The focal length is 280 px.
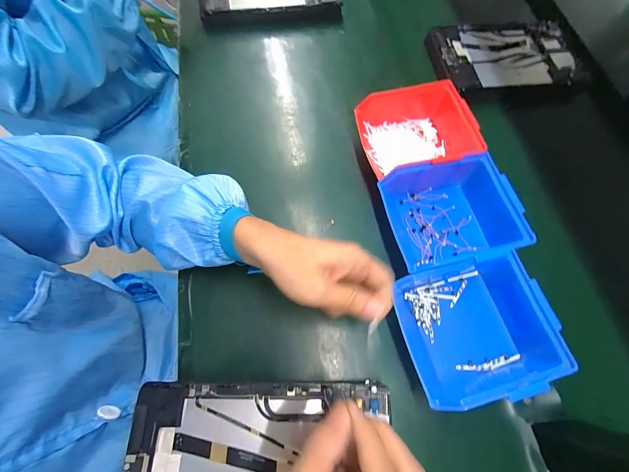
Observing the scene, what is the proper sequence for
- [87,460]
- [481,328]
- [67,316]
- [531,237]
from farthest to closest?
[481,328] > [531,237] > [67,316] > [87,460]

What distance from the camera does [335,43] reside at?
1.589 feet

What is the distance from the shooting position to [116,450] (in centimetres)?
26.1

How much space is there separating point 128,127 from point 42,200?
41.4 cm

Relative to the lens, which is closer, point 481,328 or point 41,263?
point 41,263

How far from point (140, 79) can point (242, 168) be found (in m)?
0.372

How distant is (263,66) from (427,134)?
290mm

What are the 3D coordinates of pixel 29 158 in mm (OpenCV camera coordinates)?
(-250, -68, 246)

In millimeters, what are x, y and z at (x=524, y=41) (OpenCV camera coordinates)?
(360, -334, 482)

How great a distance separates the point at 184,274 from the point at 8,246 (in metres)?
0.149

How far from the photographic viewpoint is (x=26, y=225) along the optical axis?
0.235 meters

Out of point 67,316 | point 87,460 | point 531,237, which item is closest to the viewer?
point 87,460

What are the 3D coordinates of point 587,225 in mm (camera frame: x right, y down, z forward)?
(467, -18, 481)

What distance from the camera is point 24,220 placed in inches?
9.21

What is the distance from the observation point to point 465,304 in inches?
13.25

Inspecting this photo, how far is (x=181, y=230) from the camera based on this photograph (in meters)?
0.280

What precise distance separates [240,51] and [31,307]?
1.536 ft

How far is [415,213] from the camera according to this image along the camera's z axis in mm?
374

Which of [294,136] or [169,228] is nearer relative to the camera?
[169,228]

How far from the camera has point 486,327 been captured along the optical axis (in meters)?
0.328

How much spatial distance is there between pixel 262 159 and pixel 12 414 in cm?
34.4

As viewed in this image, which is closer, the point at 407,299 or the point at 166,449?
the point at 166,449

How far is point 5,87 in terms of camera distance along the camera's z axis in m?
0.354
